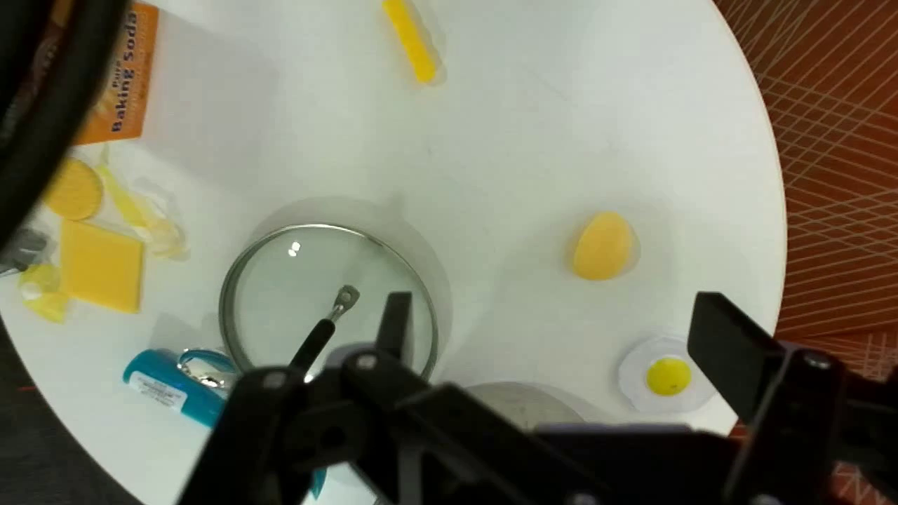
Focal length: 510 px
How far off is the yellow square at [102, 267] from whoever took this picture? Give it in centimetres. Number only.

40.7

